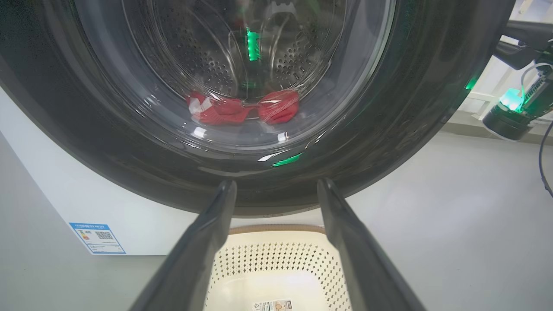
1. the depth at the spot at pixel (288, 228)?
around 42.6 cm
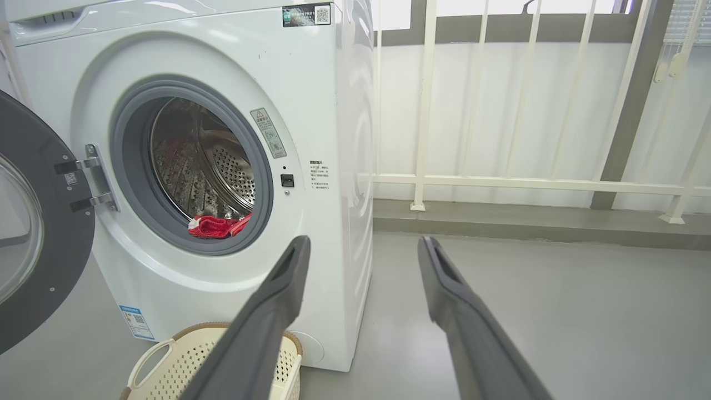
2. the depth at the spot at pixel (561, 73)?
around 112.9 cm
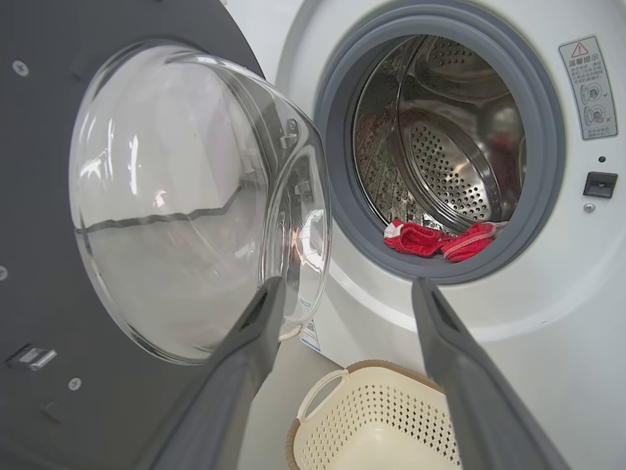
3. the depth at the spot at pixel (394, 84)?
around 70.1 cm
